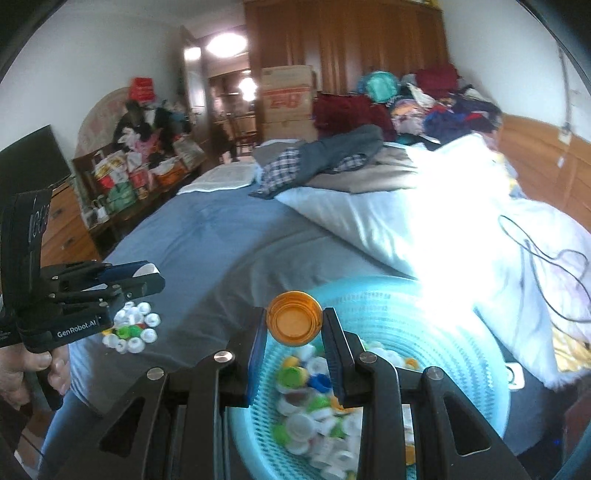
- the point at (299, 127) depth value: 60.5in
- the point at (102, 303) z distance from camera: 4.5in
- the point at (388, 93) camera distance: 52.6in
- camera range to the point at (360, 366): 2.8in
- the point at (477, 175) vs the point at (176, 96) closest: the point at (477, 175)
